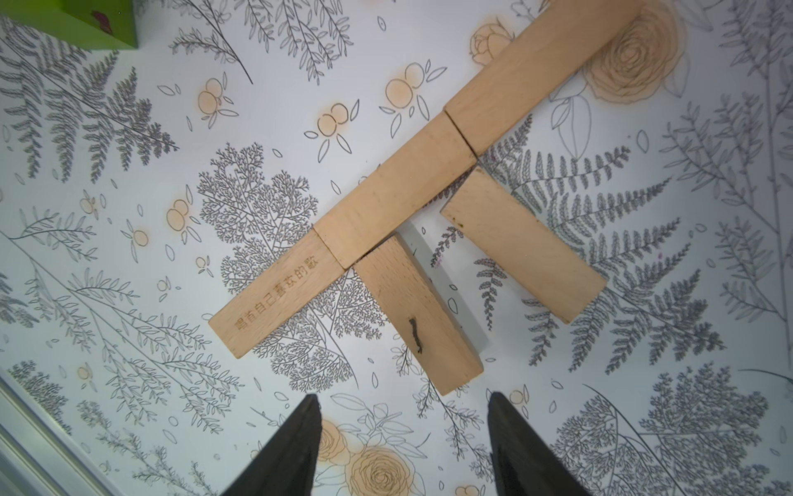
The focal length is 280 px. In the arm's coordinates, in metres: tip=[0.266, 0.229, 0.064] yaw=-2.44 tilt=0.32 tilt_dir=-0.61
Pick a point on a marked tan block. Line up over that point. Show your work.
Marked tan block: pixel (491, 218)
Going straight down, the gripper lands at: (409, 347)
Gap right in the image ≈ 0.035 m
Gap up in the image ≈ 0.059 m
Image right, in the arm's axes = (cos(yaw), sin(yaw)) = (cos(-2.44), sin(-2.44)) = (-0.764, -0.645)
Image up, in the arm's axes = (-sin(yaw), cos(yaw)) = (0.645, -0.764)
Move = gap right × image right + gap up × image up = 0.035 × (-0.764, -0.645) + 0.059 × (0.645, -0.764) = (0.011, -0.068) m
Target = tip + move = (0.266, 0.229) + (0.011, -0.068) = (0.277, 0.161) m
Distance to move = √(0.011² + (-0.068)²) = 0.069 m
Already lined up (within 0.02 m)? 0.069 ≥ 0.02, so no
